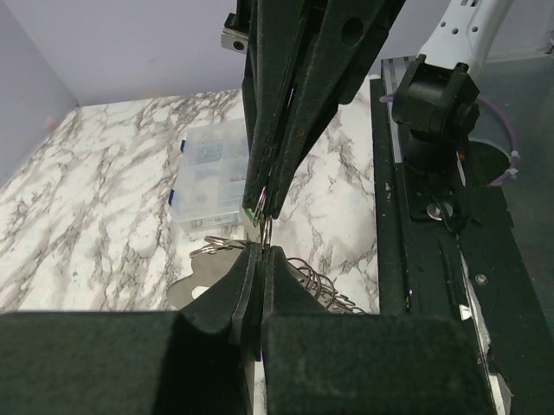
The spot at [158, 214] closer than the spot at [192, 60]? Reply YES or NO.
YES
Depth reading at the spot at [56, 240]? Round it.
0.53 m
Which is farther from the spot the photo was taken from, the spot at [99, 237] or the spot at [119, 53]?
the spot at [119, 53]
which is nearer, the spot at [196, 20] or the spot at [131, 102]
the spot at [196, 20]
Based on this photo, what's the distance between the spot at [196, 20] and the spot at [192, 60]? Round it.
0.08 m
I'd like to know the distance between the spot at [99, 237] and the spot at [158, 214]. Round it.
0.10 m
